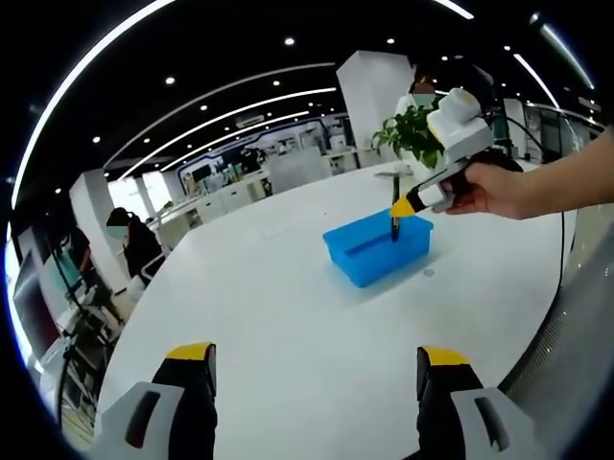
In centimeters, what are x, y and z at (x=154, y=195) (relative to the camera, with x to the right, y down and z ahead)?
(-429.7, -136.1, 393.0)

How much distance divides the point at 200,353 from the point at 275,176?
173.8cm

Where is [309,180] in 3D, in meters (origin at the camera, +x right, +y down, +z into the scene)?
(-0.080, -0.607, 1.768)

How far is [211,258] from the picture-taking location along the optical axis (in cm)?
57.0

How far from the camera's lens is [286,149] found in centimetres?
463.9

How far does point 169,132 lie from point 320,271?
16.287 ft

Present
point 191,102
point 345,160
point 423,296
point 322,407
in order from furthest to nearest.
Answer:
point 345,160
point 191,102
point 423,296
point 322,407

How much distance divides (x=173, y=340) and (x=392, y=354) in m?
0.381

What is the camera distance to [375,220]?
400 mm

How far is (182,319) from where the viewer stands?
0.338 metres

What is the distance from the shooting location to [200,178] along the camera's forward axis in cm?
442.0

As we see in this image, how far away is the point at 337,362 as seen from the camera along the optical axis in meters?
0.207

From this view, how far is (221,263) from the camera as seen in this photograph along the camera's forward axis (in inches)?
20.50

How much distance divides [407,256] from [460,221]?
0.693 ft

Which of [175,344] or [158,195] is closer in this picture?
[175,344]

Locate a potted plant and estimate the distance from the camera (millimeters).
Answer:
(413,133), 577 millimeters

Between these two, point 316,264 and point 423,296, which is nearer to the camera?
point 423,296

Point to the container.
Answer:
(361, 260)

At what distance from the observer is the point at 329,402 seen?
0.166m
